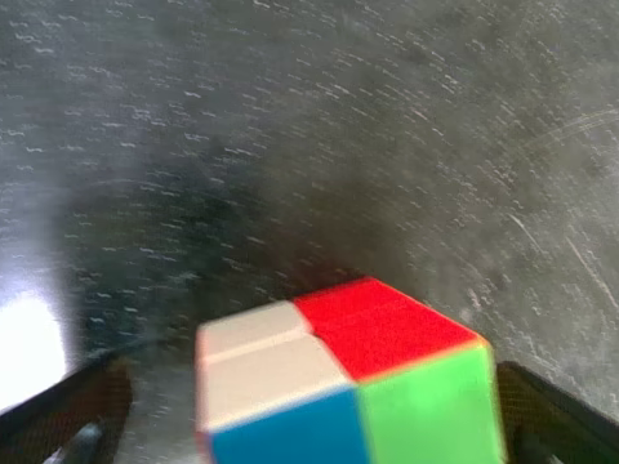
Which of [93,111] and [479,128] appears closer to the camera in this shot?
[93,111]

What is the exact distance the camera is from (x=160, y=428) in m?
0.08

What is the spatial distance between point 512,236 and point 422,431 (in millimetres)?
82

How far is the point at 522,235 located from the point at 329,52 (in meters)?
0.08

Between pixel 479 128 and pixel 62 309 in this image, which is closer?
pixel 62 309

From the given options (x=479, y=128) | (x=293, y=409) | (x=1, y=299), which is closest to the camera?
(x=293, y=409)

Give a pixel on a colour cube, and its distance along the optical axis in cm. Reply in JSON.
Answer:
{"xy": [344, 380], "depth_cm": 7.3}

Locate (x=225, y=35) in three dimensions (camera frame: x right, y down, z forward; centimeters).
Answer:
(-2.2, -5.0, 10.9)

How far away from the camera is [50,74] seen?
100 mm

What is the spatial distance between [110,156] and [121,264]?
27mm

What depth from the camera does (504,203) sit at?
13.3 cm

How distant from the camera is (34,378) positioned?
0.343ft

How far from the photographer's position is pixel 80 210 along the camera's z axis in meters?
0.10

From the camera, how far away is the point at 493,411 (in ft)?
0.26

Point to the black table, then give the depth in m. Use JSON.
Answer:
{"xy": [286, 156], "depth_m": 0.115}

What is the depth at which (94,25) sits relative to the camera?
0.10m

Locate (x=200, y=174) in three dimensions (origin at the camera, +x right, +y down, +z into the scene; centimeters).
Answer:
(-2.8, -1.5, 11.0)

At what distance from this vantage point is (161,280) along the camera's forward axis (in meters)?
0.11
